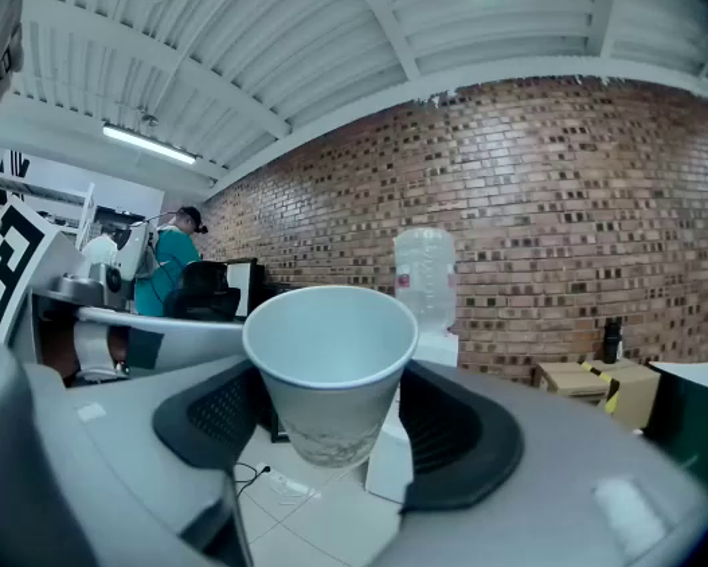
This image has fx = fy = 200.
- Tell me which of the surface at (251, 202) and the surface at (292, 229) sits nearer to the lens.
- the surface at (292, 229)
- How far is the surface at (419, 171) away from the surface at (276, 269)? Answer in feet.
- approx 5 feet
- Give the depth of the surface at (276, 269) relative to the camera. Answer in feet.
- Its depth is about 6 feet.
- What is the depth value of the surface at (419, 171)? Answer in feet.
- It's about 4 feet away.
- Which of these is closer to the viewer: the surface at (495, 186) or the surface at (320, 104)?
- The surface at (495, 186) is nearer the lens.
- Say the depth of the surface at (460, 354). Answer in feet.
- 3 feet or so.
